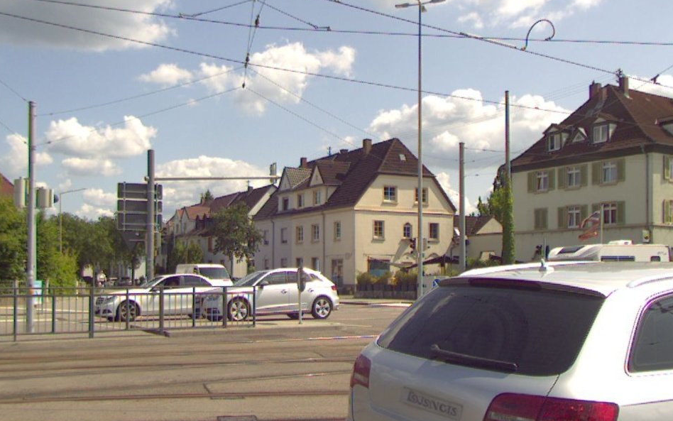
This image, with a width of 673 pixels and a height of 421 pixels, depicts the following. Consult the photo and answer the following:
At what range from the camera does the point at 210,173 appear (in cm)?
2941

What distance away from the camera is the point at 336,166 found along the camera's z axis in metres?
66.2

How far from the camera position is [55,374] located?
26.6 ft

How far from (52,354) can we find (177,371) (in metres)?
2.83

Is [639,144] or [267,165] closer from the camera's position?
[267,165]

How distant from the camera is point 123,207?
27.6 metres

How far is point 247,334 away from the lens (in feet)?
45.4

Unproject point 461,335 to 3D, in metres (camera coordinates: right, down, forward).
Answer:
(0.47, 0.46, 2.69)

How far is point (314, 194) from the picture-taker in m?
65.6

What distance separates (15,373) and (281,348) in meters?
4.39

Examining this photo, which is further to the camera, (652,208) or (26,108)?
(652,208)

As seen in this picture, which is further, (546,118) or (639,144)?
(546,118)

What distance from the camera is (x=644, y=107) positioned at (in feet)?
188

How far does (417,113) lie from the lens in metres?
34.4

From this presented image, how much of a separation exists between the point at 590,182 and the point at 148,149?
3763cm

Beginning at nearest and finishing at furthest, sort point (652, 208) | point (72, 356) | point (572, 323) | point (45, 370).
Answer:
point (572, 323)
point (45, 370)
point (72, 356)
point (652, 208)

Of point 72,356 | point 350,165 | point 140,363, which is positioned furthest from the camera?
point 350,165

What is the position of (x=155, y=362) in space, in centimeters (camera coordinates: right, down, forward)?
(-259, 207, 968)

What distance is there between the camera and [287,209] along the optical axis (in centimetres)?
6915

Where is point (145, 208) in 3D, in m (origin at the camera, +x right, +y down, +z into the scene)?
(-7.63, -0.07, 27.49)

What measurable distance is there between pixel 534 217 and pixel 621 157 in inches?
342

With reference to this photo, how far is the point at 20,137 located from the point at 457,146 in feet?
90.6

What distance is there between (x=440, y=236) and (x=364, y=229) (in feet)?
26.7
